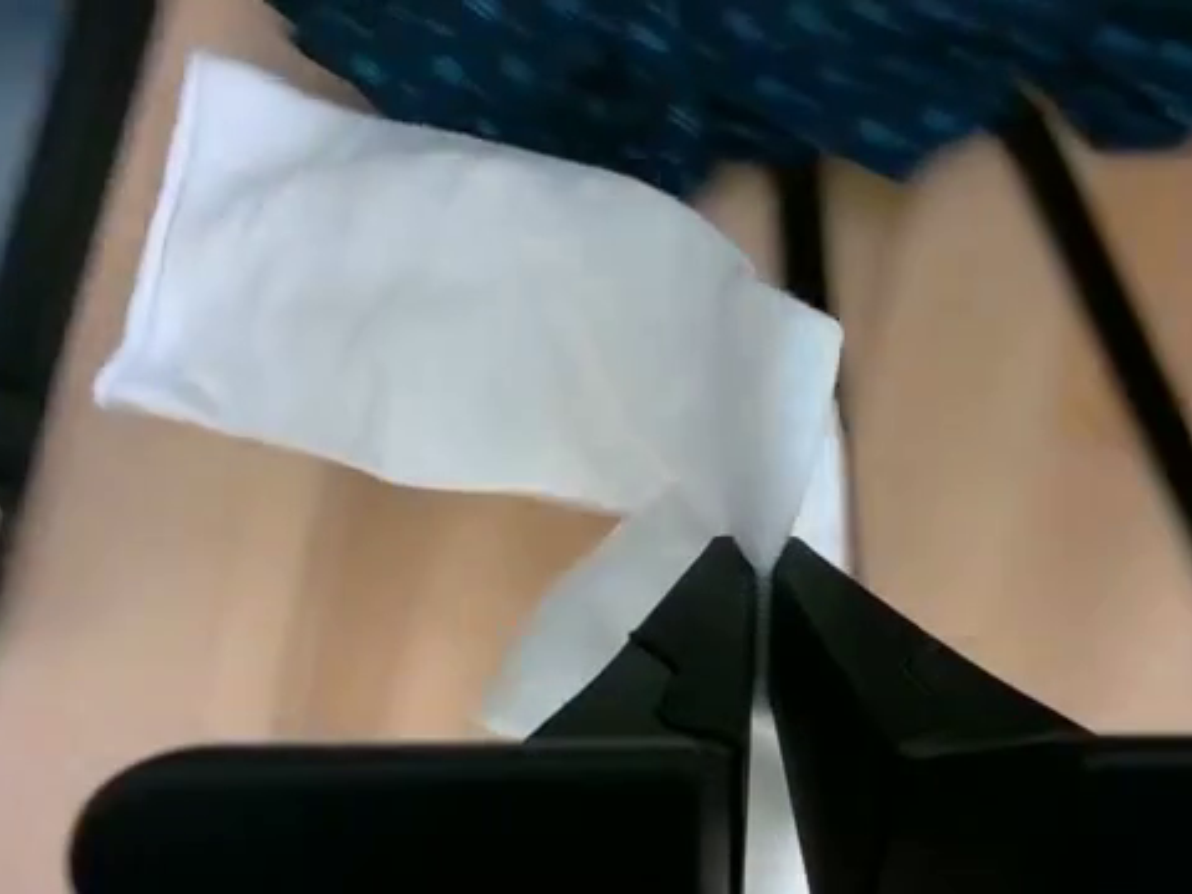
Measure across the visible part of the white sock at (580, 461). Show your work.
Physical size ≈ 16.4 cm
Edge pixels: (124, 325), (842, 540)
Size in pixels = sqrt((842 - 124)^2 + (540 - 325)^2) = 749 px
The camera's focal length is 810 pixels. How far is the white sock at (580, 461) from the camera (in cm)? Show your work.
Depth = focal length * physical size / size in pixels = 810 * 16.4 / 749 = 17.7 cm
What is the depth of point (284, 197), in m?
0.168
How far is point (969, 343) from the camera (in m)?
0.194
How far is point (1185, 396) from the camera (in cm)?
19.6
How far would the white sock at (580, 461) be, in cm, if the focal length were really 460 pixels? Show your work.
Depth = focal length * physical size / size in pixels = 460 * 16.4 / 749 = 10.1 cm
